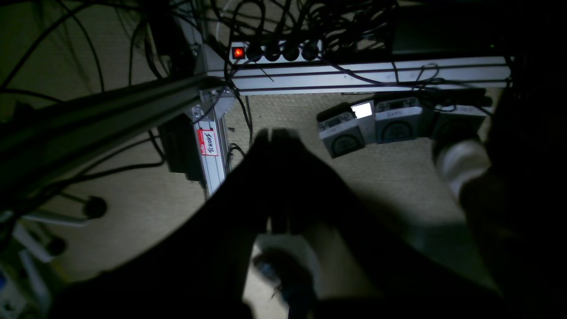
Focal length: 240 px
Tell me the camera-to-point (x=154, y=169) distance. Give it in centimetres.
75.8
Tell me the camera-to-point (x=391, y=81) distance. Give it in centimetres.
42.8
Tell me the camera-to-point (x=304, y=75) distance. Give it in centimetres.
44.6
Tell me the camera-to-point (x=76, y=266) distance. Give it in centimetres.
104.5
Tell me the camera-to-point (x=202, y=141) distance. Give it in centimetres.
58.9
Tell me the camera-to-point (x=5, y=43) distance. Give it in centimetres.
68.2
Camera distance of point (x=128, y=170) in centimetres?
77.5
